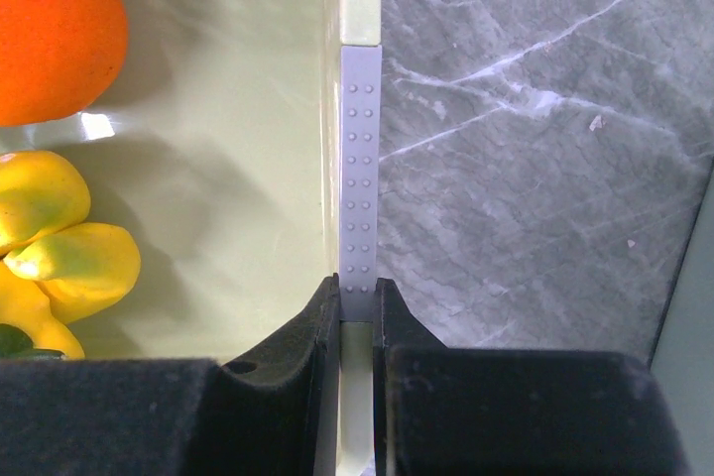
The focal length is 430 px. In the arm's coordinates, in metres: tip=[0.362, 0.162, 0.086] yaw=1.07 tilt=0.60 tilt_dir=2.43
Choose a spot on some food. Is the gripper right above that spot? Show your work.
Food: at (20, 192)
Going straight down, the gripper lands at: (363, 290)
Gap right in the picture ≈ -0.126 m
Gap up in the picture ≈ 0.031 m
Picture right, in the arm's axes = (cos(yaw), sin(yaw)) = (cos(1.07), sin(1.07)) = (0.480, 0.877)
Picture up, in the arm's axes = (-sin(yaw), cos(yaw)) = (-0.877, 0.480)
Move = gap right × picture right + gap up × picture up = -0.126 × (0.480, 0.877) + 0.031 × (-0.877, 0.480) = (-0.088, -0.096) m
Goal = tip + move = (0.362, 0.162) + (-0.088, -0.096) = (0.274, 0.066) m
Distance to move = √((-0.088)² + (-0.096)²) = 0.130 m
Lined up (within 0.02 m)? 0.130 ≥ 0.02, so no
